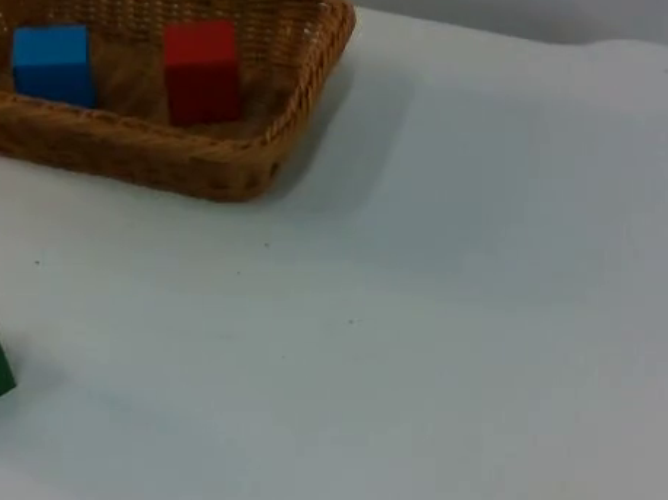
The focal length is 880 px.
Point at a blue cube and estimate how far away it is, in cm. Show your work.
Pixel: (50, 55)
Opposite edges: (12, 66), (89, 66)
Apparent size = 89 - 12 = 77 px
True size: about 5.0 cm
Distance = focal length * true size / apparent size = 880 * 5.0 / 77 = 57.1 cm
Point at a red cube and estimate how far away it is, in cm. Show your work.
Pixel: (201, 63)
Opposite edges: (197, 23), (206, 123)
Apparent size = sqrt((206 - 197)^2 + (123 - 23)^2) = 100 px
True size: about 6.7 cm
Distance = focal length * true size / apparent size = 880 * 6.7 / 100 = 59.0 cm
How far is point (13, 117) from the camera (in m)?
0.564
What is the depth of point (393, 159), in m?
0.613
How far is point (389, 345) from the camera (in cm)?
50.4
